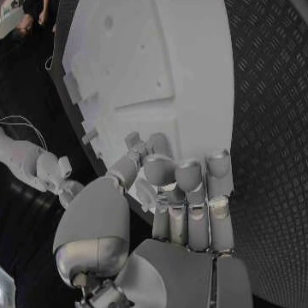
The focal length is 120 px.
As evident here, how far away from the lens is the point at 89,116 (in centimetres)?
27.7

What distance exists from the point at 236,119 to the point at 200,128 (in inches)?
1.27

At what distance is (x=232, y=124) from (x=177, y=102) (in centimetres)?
5.0

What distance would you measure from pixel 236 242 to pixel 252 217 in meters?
0.060

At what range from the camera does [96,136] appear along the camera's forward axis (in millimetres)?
266

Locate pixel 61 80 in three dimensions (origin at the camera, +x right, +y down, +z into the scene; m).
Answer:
(-0.369, -0.253, 0.353)

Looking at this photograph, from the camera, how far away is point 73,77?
0.200m

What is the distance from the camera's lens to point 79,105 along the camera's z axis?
301mm

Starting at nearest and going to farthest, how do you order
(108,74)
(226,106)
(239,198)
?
(226,106) < (239,198) < (108,74)

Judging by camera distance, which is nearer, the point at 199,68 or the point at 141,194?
the point at 199,68

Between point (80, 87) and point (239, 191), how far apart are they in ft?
0.953

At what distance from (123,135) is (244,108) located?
0.535 feet

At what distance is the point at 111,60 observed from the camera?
12.2 cm

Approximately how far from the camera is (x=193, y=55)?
0.076 m

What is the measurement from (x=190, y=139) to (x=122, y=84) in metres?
0.092

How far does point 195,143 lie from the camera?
111mm

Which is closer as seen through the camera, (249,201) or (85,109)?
(249,201)

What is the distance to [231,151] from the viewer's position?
93mm

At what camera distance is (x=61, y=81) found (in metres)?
0.360

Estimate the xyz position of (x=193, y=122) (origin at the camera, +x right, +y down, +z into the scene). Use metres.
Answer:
(0.036, -0.024, 0.102)

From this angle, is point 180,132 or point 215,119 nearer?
point 215,119

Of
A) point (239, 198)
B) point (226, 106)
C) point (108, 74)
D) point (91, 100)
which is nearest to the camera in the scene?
point (226, 106)

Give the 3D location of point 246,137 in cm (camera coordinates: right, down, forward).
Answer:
(7.5, -1.3, 7.8)
